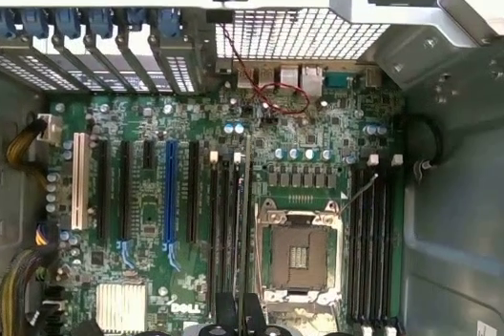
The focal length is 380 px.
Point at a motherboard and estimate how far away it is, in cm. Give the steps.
Location: (185, 199)
Edges: (45, 217), (400, 207)
Apparent span = sqrt((400 - 45)**2 + (217 - 207)**2) = 355 px
Actual span ~ 32.1 cm
Distance from the camera = focal length * actual span / apparent span = 380 * 32.1 / 355 = 34.4 cm
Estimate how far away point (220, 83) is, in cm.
34.0
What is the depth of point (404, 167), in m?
0.33
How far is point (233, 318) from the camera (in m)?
0.13
